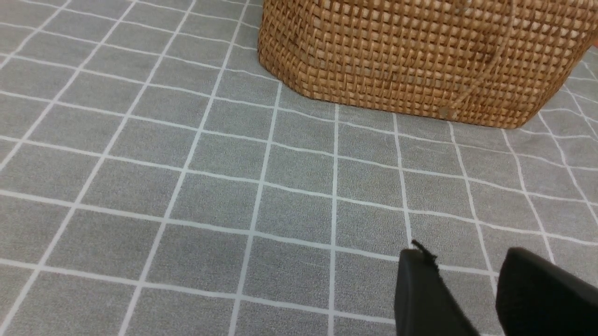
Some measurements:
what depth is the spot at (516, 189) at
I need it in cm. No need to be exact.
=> 31 cm
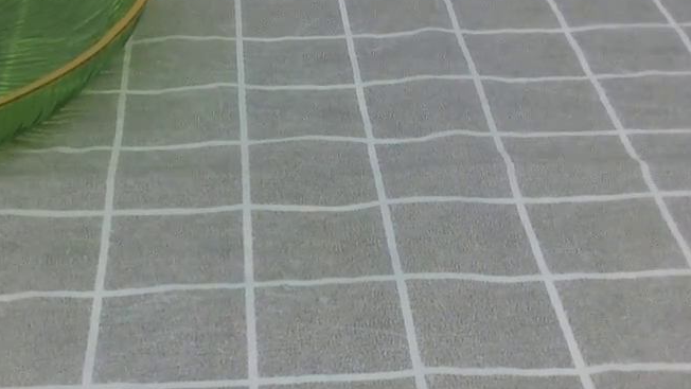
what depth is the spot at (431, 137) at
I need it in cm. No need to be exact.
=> 38 cm
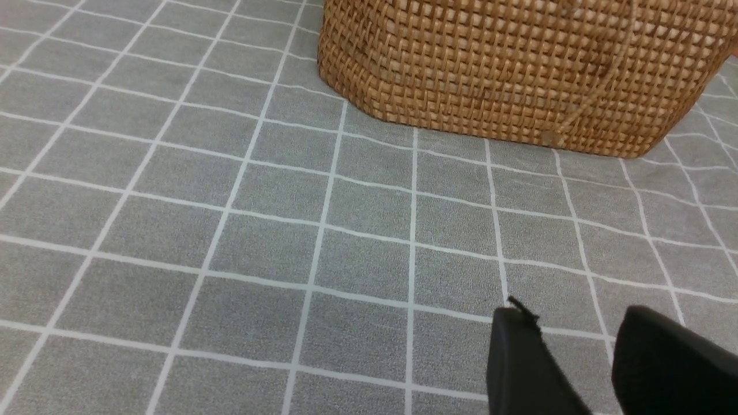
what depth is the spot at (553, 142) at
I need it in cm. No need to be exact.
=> 34 cm
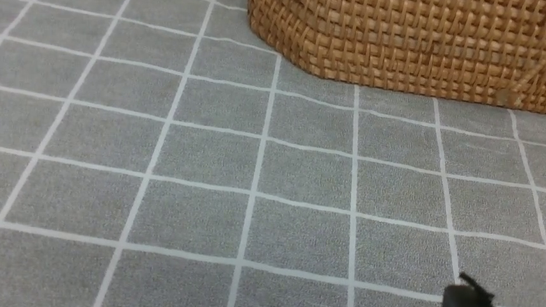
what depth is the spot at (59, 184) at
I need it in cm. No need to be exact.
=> 25 cm
